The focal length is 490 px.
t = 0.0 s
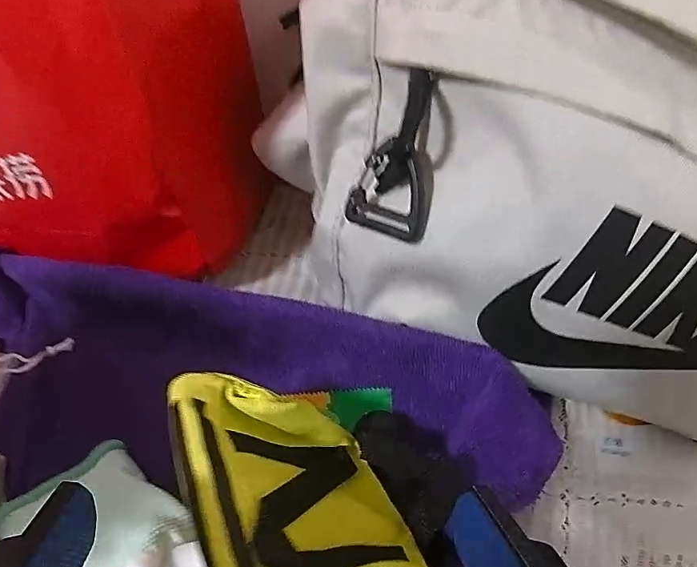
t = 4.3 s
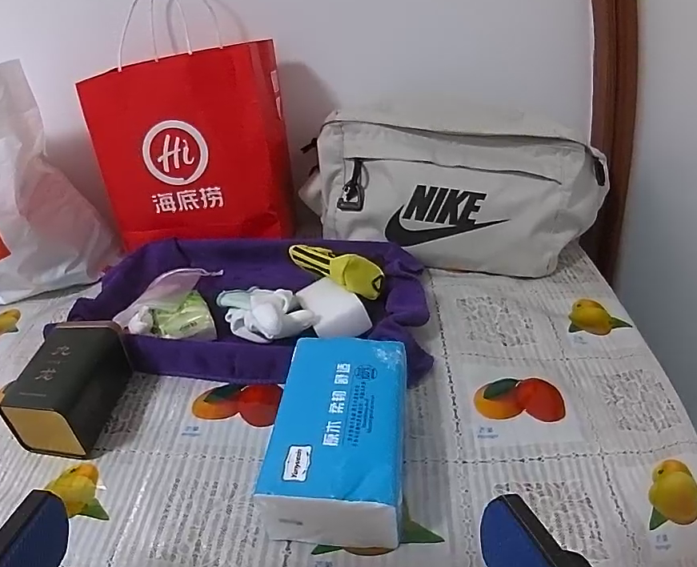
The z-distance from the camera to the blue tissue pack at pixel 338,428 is 0.307 metres.
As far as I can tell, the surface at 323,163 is 0.608 metres from the camera.
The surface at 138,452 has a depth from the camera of 0.365 metres.
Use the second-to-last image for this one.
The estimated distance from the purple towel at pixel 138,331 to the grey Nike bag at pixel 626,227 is 0.222 metres.
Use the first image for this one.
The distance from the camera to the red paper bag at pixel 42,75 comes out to 0.155 metres.
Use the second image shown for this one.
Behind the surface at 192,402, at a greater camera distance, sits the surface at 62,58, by 0.174 metres.
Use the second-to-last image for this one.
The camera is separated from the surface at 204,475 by 0.133 metres.
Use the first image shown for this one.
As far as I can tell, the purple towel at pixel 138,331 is 0.232 metres from the camera.
